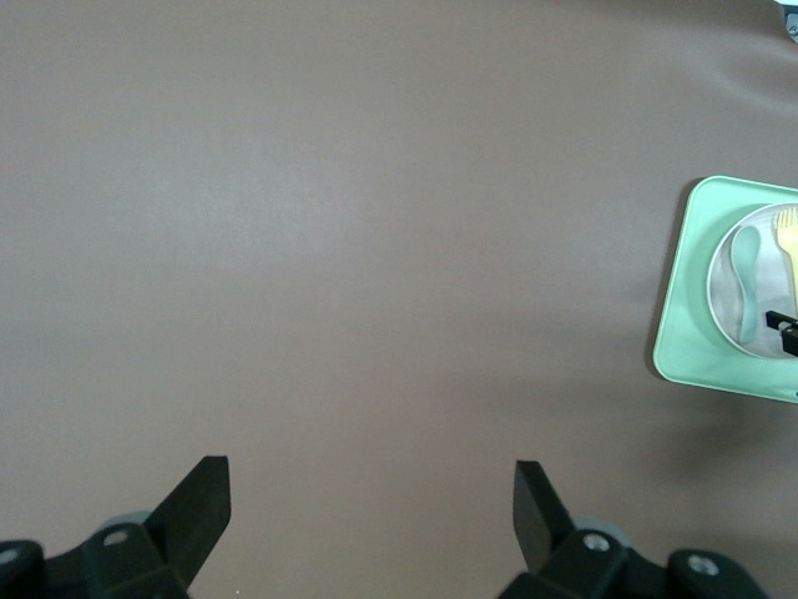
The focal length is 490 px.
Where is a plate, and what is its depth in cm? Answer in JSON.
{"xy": [774, 271], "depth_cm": 60.8}
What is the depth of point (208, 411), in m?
0.642
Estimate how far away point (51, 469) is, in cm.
65.1
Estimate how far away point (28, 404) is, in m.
0.644
